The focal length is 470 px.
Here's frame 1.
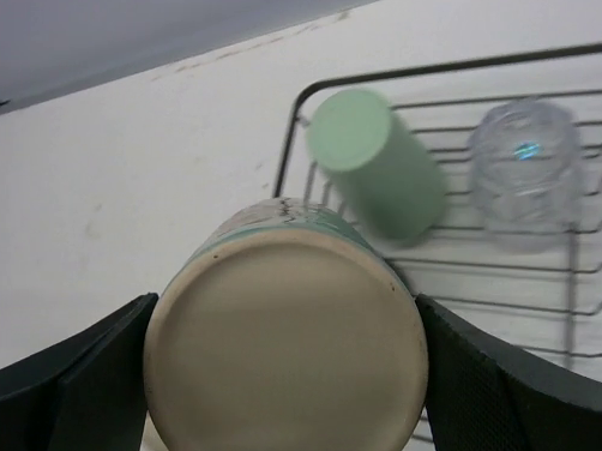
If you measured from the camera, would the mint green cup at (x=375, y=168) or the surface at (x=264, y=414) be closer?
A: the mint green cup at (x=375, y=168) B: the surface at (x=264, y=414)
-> B
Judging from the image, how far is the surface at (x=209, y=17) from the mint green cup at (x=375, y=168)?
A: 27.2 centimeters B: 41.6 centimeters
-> B
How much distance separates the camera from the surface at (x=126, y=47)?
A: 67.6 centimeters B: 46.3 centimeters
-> A
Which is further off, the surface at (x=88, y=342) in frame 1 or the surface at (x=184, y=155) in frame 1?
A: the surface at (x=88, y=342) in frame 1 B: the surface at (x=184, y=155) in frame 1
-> B
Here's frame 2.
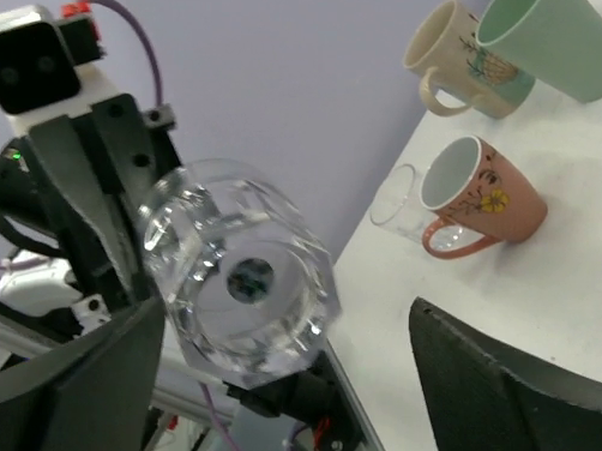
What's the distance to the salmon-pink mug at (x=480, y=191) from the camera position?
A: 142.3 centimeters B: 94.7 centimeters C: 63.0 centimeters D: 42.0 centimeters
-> D
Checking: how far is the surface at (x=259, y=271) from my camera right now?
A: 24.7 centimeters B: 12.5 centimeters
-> B
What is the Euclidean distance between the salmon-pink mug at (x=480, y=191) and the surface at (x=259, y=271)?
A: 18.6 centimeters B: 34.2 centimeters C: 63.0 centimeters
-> B
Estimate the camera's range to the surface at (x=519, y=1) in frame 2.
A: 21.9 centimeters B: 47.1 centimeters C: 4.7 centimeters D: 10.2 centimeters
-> B
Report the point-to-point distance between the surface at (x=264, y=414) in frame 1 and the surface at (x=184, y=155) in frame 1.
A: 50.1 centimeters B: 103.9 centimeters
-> A
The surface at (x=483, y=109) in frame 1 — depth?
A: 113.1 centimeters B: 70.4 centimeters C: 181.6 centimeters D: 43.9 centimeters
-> D
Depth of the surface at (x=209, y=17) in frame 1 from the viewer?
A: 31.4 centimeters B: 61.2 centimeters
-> B
